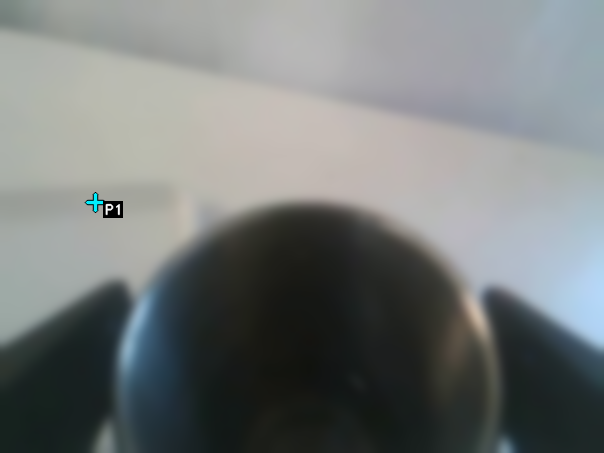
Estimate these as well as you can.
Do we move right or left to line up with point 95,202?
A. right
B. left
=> B.
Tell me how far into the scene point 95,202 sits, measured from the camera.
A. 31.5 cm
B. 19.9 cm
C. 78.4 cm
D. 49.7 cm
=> A.
